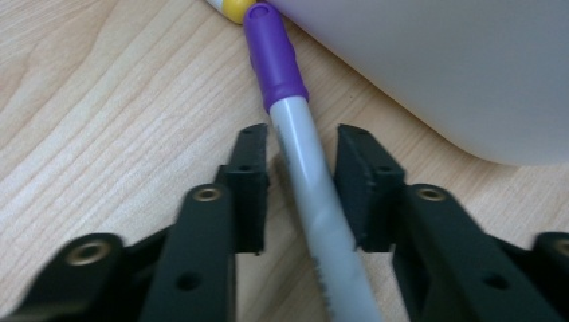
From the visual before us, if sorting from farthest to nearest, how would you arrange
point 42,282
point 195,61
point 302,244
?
point 195,61, point 302,244, point 42,282

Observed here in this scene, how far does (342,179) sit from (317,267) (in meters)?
0.03

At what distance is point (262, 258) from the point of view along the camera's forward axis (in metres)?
0.10

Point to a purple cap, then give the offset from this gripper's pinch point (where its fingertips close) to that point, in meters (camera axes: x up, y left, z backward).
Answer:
[277, 61], offset (0.029, 0.007, 0.009)

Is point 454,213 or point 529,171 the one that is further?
point 529,171

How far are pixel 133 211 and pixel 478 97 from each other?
0.12m

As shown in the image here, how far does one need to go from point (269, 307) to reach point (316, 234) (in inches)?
1.34

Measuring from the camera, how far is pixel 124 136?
115 mm

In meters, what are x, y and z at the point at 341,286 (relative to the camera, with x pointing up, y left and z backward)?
(-0.035, -0.016, -0.080)

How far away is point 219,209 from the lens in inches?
2.70

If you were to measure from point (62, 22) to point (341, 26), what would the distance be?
0.413 feet

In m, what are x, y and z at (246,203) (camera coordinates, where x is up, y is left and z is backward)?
(-0.011, 0.010, -0.078)

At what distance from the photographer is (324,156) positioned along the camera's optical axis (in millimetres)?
94

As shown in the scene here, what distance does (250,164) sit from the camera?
0.08m

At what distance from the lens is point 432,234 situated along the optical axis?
0.06 m

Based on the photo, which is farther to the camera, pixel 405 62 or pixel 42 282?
pixel 405 62

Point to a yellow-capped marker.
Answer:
(231, 7)

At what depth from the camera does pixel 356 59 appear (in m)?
0.10

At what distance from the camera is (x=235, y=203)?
0.08 m
